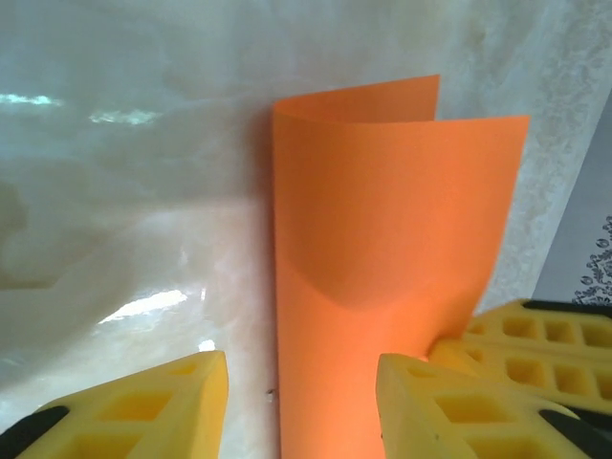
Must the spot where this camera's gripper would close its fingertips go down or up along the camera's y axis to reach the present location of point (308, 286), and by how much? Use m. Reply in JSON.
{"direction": "up", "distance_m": 0.018}

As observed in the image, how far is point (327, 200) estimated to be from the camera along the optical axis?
0.328ft

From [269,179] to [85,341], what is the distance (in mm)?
69

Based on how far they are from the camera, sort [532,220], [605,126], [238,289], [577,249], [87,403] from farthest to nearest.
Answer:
1. [577,249]
2. [605,126]
3. [532,220]
4. [238,289]
5. [87,403]

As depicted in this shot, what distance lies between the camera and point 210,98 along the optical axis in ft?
0.322

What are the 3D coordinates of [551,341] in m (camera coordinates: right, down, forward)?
(0.081, 0.035, 0.120)

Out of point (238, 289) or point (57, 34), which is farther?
point (238, 289)

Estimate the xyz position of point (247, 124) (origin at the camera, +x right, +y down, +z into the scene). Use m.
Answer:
(-0.015, -0.031, 0.109)

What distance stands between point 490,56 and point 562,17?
0.109 m

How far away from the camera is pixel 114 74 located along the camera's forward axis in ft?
0.266

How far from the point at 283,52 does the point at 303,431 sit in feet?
0.447

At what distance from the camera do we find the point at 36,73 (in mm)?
72

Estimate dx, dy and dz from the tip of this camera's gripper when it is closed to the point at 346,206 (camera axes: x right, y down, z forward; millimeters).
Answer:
(11, -41, 5)

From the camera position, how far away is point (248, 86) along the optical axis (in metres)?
0.105

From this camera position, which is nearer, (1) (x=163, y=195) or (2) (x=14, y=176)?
(2) (x=14, y=176)

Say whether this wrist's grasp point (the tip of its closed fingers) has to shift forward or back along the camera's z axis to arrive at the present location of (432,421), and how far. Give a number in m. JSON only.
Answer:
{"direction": "back", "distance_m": 0.033}

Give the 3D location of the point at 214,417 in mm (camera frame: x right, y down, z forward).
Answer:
(-19, 40, 81)

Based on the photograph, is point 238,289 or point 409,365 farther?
point 238,289

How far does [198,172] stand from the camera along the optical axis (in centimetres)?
10.3

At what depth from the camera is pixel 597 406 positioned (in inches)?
3.65

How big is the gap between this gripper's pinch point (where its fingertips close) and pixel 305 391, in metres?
0.048

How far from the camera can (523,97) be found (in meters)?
0.252

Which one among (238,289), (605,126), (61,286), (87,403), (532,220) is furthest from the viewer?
(605,126)

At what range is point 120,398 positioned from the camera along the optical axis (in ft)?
0.227

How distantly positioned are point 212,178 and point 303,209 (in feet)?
0.089

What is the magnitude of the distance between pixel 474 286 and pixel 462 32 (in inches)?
4.78

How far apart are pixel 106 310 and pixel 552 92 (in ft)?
1.116
